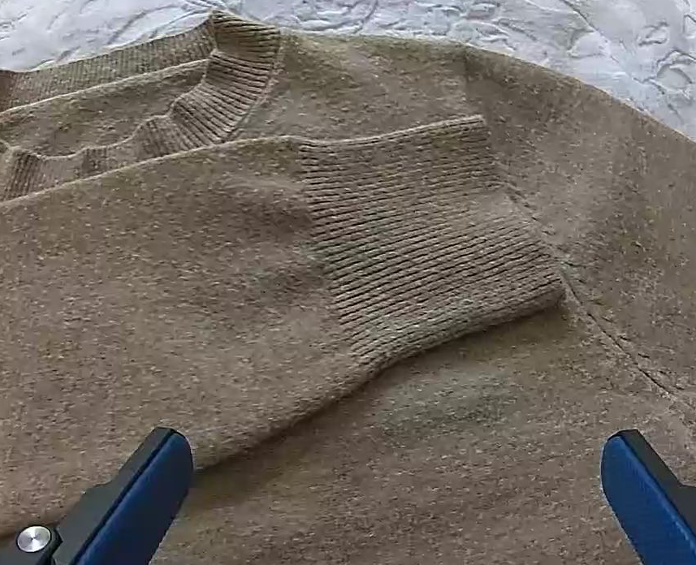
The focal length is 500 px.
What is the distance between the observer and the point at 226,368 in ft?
0.528

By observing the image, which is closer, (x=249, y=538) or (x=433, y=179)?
(x=249, y=538)

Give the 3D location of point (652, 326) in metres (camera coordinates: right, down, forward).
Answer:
(0.118, 0.017, 0.169)

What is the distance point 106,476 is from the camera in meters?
0.143

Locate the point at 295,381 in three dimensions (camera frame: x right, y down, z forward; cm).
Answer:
(-1.7, 3.2, 15.9)

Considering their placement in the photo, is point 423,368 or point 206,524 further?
point 423,368

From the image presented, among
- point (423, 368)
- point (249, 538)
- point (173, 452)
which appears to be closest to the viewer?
point (173, 452)

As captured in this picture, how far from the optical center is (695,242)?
18.5 cm

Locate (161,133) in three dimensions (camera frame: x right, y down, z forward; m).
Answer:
(-0.079, -0.062, 0.194)

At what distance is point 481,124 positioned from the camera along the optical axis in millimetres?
195

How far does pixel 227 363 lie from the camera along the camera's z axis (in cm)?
16.2

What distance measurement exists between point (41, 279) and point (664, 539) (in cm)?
20.9

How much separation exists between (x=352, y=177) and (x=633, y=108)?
0.154 metres

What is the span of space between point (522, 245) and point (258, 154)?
106 mm

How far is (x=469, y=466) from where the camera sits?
14.9cm

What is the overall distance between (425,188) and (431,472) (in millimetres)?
103

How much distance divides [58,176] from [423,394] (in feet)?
0.571

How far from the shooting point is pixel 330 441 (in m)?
0.153

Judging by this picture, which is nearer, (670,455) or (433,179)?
(670,455)

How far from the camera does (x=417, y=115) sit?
0.199 meters

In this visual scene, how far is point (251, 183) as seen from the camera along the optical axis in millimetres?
186

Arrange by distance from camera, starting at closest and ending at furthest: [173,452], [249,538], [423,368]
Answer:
[173,452]
[249,538]
[423,368]

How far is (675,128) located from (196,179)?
234 millimetres
